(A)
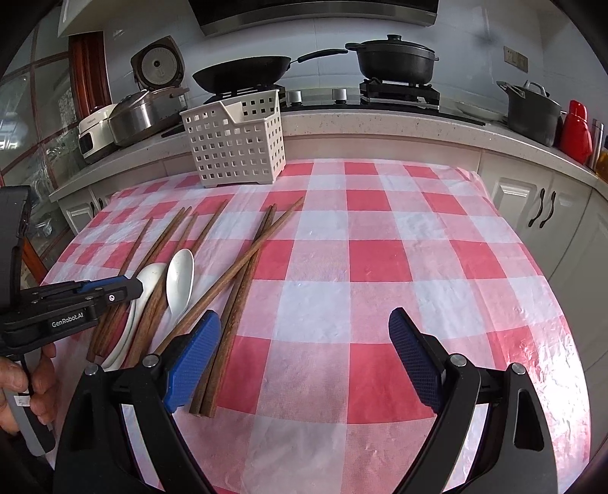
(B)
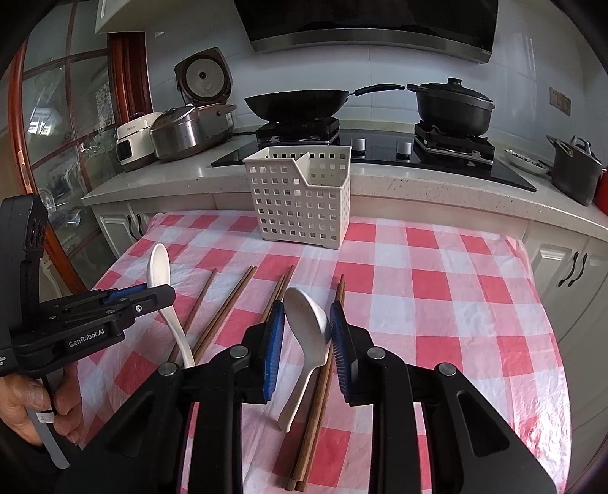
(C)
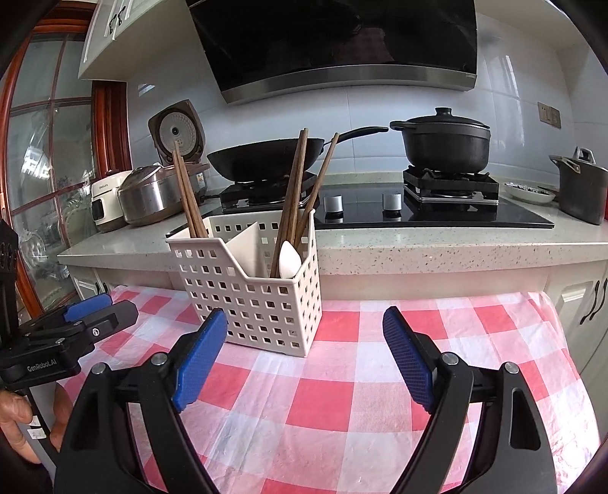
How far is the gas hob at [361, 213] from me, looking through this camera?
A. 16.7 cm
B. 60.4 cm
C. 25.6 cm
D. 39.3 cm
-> D
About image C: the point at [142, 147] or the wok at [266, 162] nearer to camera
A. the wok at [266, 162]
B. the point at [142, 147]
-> A
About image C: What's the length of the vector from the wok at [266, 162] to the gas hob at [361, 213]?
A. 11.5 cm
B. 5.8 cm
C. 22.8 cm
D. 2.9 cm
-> C
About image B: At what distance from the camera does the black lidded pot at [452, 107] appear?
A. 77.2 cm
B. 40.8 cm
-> B
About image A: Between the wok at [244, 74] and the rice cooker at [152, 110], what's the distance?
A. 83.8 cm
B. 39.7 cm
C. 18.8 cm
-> B
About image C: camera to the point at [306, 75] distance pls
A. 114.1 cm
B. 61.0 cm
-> B
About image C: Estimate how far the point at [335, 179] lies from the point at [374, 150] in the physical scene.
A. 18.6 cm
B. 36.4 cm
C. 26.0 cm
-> A
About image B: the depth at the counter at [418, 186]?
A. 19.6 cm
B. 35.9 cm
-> B
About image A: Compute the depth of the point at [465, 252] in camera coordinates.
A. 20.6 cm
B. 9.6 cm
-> A
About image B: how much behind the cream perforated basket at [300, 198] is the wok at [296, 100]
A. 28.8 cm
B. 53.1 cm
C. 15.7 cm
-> C
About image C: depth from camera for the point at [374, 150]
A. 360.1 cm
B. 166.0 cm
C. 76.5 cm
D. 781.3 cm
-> C
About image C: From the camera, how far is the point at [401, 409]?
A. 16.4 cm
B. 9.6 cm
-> A
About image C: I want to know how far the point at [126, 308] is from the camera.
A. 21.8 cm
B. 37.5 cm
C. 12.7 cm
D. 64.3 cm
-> C
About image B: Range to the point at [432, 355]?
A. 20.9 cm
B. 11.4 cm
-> A
